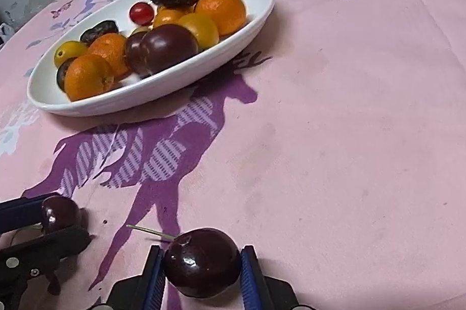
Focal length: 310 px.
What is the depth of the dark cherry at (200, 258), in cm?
11.9
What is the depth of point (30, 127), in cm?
27.9
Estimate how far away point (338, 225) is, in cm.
12.9
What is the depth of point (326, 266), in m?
0.120
